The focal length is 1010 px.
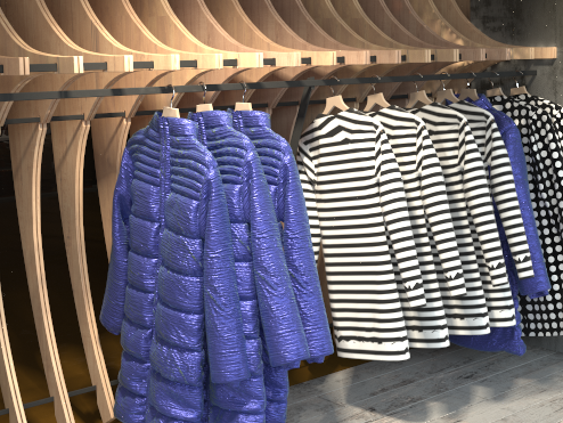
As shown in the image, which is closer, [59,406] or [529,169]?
[59,406]

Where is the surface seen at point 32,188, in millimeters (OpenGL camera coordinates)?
(-974, 93, -4083)

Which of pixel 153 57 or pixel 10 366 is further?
pixel 10 366

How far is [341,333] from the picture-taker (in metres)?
4.27

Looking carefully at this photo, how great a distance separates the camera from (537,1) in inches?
195

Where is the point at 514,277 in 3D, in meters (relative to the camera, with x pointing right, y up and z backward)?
(1.08, -0.31, -4.62)

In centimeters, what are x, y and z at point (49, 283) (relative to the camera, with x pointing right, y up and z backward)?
(-160, -49, -723)

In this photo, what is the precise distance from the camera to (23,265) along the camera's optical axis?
311 inches

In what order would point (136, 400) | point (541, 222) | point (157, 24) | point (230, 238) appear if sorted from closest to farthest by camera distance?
point (230, 238), point (136, 400), point (157, 24), point (541, 222)

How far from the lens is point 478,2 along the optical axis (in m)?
5.25

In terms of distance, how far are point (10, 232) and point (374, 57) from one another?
5873 millimetres

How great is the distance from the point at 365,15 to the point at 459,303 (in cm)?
149

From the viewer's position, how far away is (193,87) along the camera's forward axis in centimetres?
375

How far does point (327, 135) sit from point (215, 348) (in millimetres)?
1083

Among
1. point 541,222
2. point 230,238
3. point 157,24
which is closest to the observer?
point 230,238

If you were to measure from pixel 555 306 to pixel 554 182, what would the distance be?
0.58m

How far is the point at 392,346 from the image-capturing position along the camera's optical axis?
159 inches

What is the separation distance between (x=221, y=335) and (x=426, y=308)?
3.34 ft

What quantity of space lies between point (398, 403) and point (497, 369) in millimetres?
658

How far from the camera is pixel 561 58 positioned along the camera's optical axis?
4877mm

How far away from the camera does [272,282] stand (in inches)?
140

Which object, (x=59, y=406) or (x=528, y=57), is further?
(x=528, y=57)

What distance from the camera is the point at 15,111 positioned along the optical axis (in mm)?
4129
